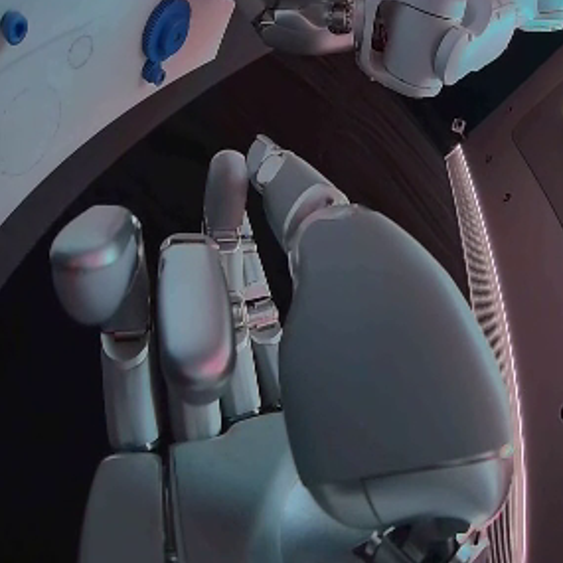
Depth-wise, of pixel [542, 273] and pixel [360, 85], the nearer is pixel [542, 273].
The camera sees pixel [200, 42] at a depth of 30 cm.
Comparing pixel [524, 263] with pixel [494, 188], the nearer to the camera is pixel [524, 263].
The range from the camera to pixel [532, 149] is 144 cm.
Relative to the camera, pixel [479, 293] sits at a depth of 151 cm.
